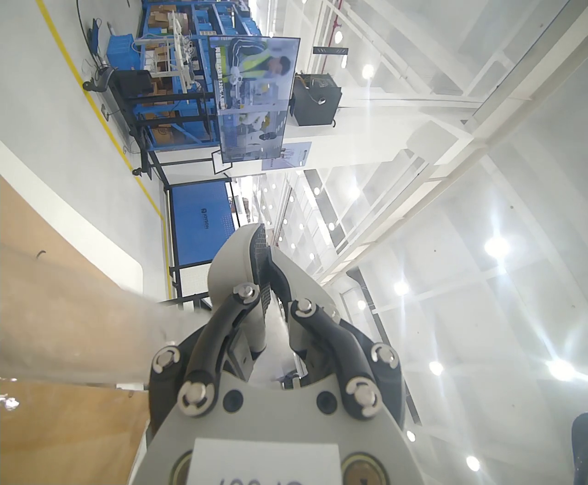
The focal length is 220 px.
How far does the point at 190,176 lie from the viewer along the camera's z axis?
3790 millimetres

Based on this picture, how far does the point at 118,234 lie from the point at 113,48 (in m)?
2.086

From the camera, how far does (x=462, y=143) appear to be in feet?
13.904

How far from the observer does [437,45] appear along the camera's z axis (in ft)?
20.113

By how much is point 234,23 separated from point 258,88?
3284 mm

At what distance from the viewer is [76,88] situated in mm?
1506

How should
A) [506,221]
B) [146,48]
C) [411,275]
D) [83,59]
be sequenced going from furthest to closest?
[411,275], [506,221], [146,48], [83,59]

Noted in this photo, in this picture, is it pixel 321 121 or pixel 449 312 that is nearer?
pixel 321 121

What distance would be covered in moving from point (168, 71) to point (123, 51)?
0.558 meters

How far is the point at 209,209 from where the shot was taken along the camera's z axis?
3.742 m

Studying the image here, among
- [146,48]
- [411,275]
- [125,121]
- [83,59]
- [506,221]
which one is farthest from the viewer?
[411,275]

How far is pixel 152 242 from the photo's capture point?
9.117 ft

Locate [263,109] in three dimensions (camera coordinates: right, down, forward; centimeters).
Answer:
(-19.4, -157.3, 247.2)

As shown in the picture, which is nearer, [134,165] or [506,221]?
[134,165]

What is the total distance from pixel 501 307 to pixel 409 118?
6.368 m

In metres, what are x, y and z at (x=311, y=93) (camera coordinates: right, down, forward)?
(0.464, -2.338, 3.289)

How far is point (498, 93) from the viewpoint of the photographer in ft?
11.883

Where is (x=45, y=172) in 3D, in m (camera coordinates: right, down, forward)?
(-1.324, -0.416, 1.137)

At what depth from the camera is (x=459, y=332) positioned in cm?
712.0

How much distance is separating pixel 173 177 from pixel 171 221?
2.525 feet

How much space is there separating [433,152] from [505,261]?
4.426 m

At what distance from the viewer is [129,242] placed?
7.012ft

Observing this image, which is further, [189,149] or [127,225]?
[189,149]
